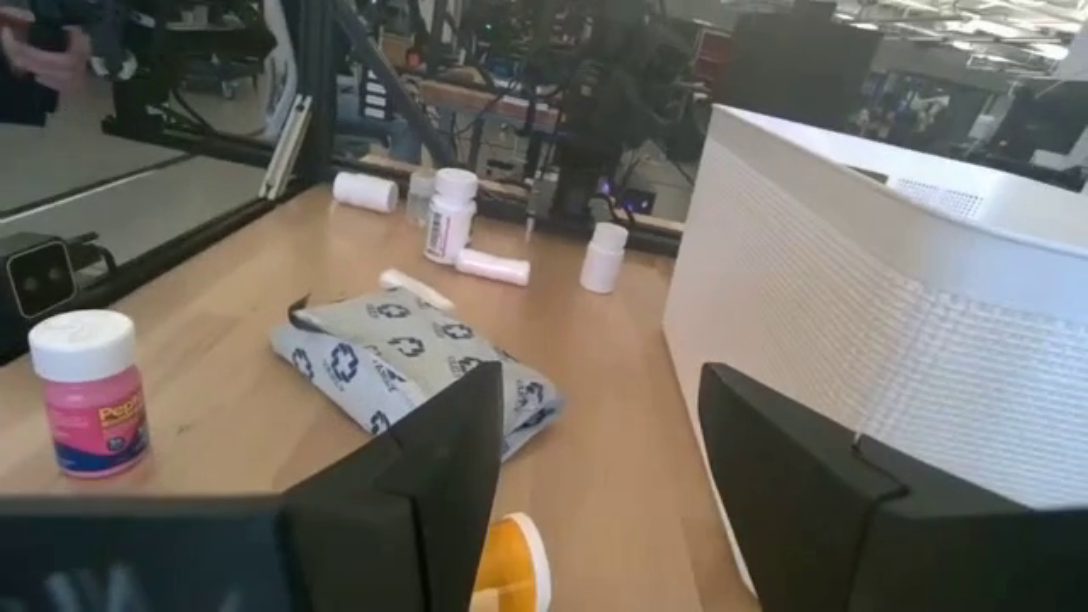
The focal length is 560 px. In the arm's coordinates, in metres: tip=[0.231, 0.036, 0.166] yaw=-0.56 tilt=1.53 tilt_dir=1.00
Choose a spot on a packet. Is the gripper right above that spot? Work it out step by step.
Packet: pixel (408, 368)
Spot straight below the gripper: below the image
Offset right in the image ≈ -0.068 m
Offset up in the image ≈ 0.201 m
Image right, in the arm's axes = (cos(yaw), sin(yaw)) = (cos(-0.56), sin(-0.56)) = (0.847, -0.531)
Image up, in the arm's axes = (-sin(yaw), cos(yaw)) = (0.531, 0.847)
Move = offset right · image right + offset up · image up = -0.068 · (0.847, -0.531) + 0.201 · (0.531, 0.847) = (0.049, 0.206) m
New position = tip + move = (0.231, 0.036) + (0.049, 0.206) = (0.280, 0.242) m
Length of the move = √(0.049² + 0.206²) = 0.212 m
Lined up (within 0.02 m)? 0.212 ≥ 0.02, so no
